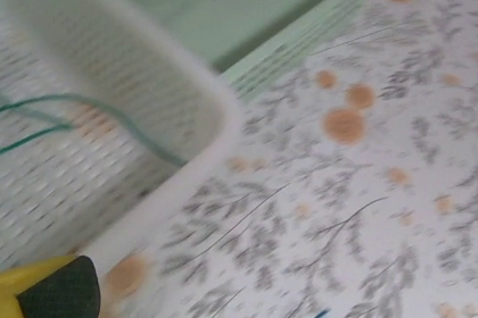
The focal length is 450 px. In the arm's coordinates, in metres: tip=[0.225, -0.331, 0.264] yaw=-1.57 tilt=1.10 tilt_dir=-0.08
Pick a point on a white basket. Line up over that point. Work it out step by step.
White basket: at (54, 30)
Going straight down, the gripper lands: below the image
Gap right in the image ≈ -0.196 m
Gap up in the image ≈ 0.264 m
Image right, in the arm's axes = (cos(yaw), sin(yaw)) = (cos(-1.57), sin(-1.57)) = (0.001, -1.000)
Image up, in the arm's axes = (-sin(yaw), cos(yaw)) = (1.000, 0.001)
Move = gap right · image right + gap up · image up = -0.196 · (0.001, -1.000) + 0.264 · (1.000, 0.001) = (0.264, 0.196) m
Target = tip + move = (0.225, -0.331) + (0.264, 0.196) = (0.489, -0.135) m
Distance to move = √(0.264² + 0.196²) = 0.329 m
Lined up before moving (within 0.02 m)? 0.329 ≥ 0.02, so no
